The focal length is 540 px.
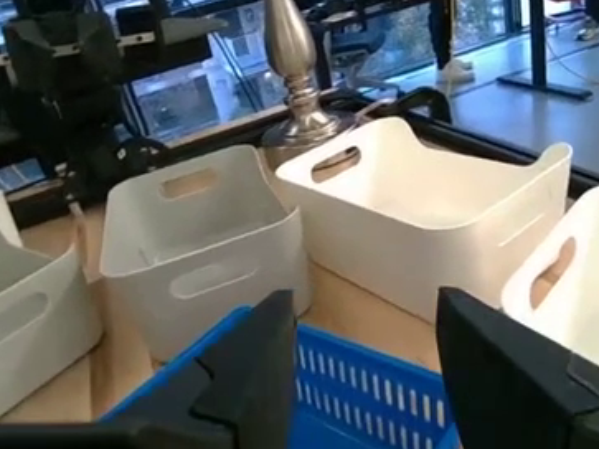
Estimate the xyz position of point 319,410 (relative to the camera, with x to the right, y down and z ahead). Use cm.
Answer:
(1.1, 10.5, 30.1)

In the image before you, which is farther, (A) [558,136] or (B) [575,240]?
(A) [558,136]

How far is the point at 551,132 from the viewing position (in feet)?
9.058

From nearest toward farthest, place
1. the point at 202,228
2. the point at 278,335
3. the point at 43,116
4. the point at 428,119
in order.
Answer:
the point at 278,335 → the point at 202,228 → the point at 428,119 → the point at 43,116

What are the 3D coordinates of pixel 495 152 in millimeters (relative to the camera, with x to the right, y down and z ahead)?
(201, -74, 538)

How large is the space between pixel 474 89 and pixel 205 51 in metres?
3.001

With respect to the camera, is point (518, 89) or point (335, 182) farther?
point (518, 89)

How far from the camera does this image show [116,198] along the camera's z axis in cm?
47.9

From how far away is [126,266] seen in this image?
42.7cm

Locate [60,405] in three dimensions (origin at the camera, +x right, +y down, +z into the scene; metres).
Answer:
(-0.164, 0.124, 0.371)

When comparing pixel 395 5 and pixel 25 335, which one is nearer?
pixel 25 335

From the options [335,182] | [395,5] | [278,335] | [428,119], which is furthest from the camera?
[395,5]

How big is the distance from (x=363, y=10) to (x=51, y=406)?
2.398 metres

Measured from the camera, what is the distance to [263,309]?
0.304 ft

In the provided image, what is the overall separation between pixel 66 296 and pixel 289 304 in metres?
0.339

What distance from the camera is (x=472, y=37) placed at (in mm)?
4038

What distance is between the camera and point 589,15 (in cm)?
383.9

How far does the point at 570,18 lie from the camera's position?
12.913ft

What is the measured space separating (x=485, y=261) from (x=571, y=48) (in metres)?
4.197

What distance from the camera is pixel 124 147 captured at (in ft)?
2.343

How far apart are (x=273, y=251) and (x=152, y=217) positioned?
0.206 metres

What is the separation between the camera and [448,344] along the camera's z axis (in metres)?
0.096

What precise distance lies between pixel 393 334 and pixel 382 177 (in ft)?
0.600
